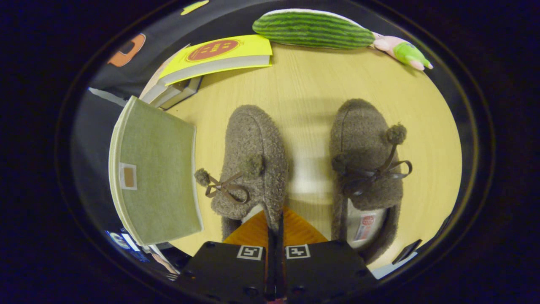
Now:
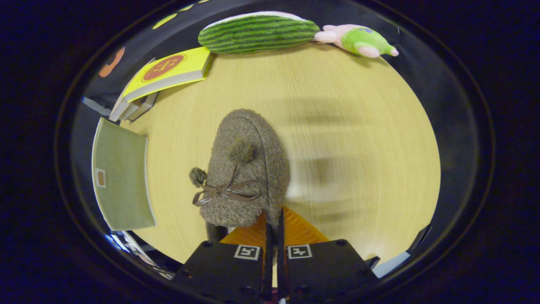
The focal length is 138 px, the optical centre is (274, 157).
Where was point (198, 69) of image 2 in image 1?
[265, 54]
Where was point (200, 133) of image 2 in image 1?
[287, 121]
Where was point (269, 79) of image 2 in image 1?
[346, 76]
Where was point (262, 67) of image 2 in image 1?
[333, 63]
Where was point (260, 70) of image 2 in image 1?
[333, 66]
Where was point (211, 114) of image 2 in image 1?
[296, 102]
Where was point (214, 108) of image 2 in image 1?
[298, 97]
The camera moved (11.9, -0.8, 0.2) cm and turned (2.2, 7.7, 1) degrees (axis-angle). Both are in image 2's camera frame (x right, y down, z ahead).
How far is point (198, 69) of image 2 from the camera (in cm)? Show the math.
Match in image 1: (265, 54)
Lens distortion: too large to triangulate
Estimated depth: about 21.2 cm
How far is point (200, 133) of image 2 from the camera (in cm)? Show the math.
Match in image 1: (287, 121)
Lens distortion: too large to triangulate
Estimated depth: about 21.1 cm
